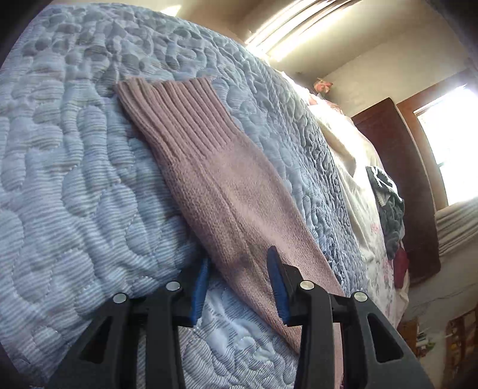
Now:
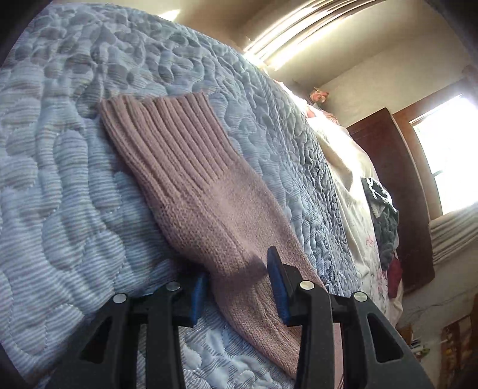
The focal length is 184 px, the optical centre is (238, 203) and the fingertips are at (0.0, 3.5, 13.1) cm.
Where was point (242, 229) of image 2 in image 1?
[242, 194]
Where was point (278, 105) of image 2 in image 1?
[278, 90]
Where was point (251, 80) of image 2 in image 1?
[251, 68]
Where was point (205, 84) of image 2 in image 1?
[207, 71]
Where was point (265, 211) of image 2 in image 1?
[266, 179]
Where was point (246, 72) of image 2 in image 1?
[246, 61]
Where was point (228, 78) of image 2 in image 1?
[229, 66]
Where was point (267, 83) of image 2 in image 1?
[267, 71]
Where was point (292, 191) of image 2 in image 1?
[292, 166]
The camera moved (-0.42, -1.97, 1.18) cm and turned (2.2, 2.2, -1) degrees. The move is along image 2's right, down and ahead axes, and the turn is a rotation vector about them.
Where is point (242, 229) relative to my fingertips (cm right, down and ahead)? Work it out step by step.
Same point in image 1: (242, 194)
Lens distortion: small
With the camera's turn undone = (242, 194) rotated by (-2.2, -2.2, 1) degrees = (235, 201)
Parallax in y = 201 - 229 = -28 px
Pixels from centre = 201 - 203 = -2 px
Depth = (focal length * move down - pixels from centre * move ahead) / parallax = (184 * (-1.97) - (-2) * 1.18) / (-28) = (-362.48 - (-2.36)) / (-28) = -360.12 / (-28) = 12.9 cm
Right of the camera = (x - centre x) * depth / focal length = (242 - 238) * 12.9 / 184 = 0.3 cm
Down from the camera = (y - centre y) * depth / focal length = (229 - 203) * 12.9 / 184 = 1.8 cm
Offset = (right, down, depth) - fingertips = (0.3, 1.8, 12.9) - (0.0, 3.5, 13.1) = (0.3, -1.7, -0.2) cm
Would closing now pinch that exact spot? maybe
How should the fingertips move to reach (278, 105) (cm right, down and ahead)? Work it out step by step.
Same point in image 1: (278, 90)
Lens distortion: too large to triangulate
Depth: about 24.3 cm
Right of the camera: about 6.0 cm
Down from the camera: about -14.8 cm
Offset = (right, down, depth) - fingertips = (6.0, -14.8, 24.3) - (0.0, 3.5, 13.1) = (6.0, -18.3, 11.2) cm
Would closing now pinch that exact spot? no
